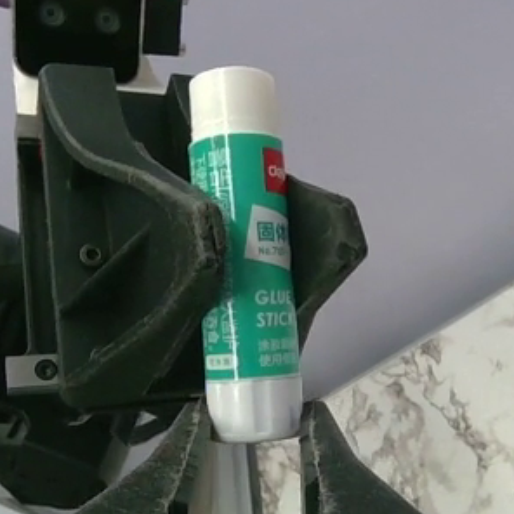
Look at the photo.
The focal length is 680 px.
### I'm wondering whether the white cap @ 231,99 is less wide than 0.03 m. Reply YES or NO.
YES

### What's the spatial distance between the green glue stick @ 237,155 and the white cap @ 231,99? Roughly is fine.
0.01 m

